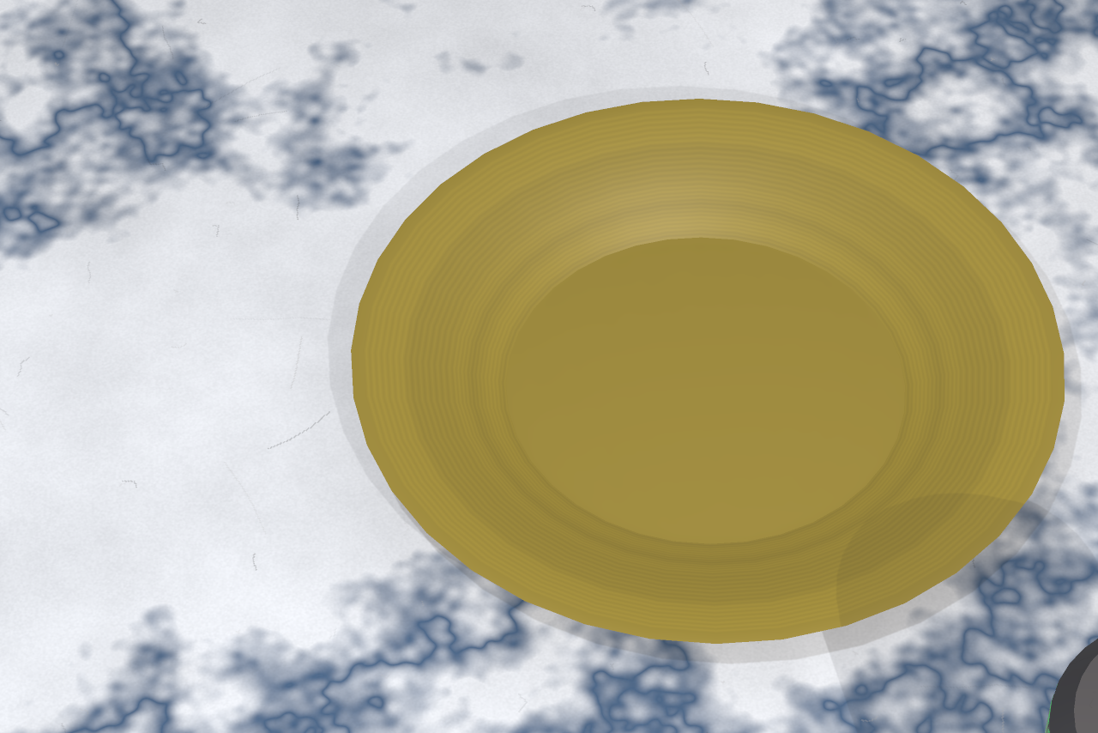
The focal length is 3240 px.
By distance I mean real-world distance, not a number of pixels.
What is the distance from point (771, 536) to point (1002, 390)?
0.230 feet

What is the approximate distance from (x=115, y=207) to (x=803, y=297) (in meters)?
0.184

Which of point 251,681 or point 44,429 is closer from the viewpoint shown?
point 251,681

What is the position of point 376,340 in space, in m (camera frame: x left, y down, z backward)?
(0.043, -0.007, -0.806)

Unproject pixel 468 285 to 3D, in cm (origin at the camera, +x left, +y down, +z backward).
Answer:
(2.0, -2.1, -82.4)

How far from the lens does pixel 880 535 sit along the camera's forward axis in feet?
2.534

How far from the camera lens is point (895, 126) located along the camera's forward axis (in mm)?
875

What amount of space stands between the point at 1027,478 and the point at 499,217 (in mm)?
156

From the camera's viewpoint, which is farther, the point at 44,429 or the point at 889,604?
the point at 44,429

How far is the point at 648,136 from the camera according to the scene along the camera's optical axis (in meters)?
0.853

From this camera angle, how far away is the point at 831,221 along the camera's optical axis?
840 mm

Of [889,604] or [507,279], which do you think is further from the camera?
[507,279]

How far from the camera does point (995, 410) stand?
79.5 cm

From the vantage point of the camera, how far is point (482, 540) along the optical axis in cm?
76.7

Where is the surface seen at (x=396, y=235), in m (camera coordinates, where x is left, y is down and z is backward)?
(0.039, -0.033, -0.827)

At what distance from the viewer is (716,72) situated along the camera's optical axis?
88.9 cm

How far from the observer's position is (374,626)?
0.769 meters

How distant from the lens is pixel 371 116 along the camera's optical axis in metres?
0.878

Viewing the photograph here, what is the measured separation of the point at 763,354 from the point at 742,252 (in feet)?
0.115

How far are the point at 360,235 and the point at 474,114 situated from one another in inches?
2.10
